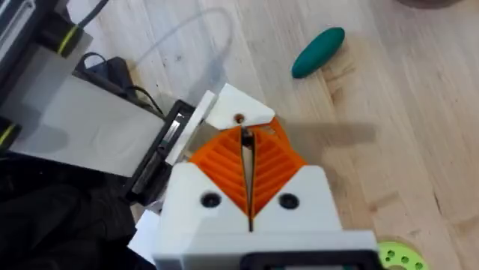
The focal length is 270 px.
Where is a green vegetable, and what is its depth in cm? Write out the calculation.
Position in the image: (318, 51)
Edge pixels: (293, 77), (342, 28)
Size in pixels = sqrt((342 - 293)^2 + (77 - 28)^2) = 69 px
Actual size ≈ 9.3 cm
Distance = focal length * actual size / size in pixels = 270 * 9.3 / 69 = 36.4 cm
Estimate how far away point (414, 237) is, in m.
0.39
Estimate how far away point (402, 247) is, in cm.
37.7
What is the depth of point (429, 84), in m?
0.39
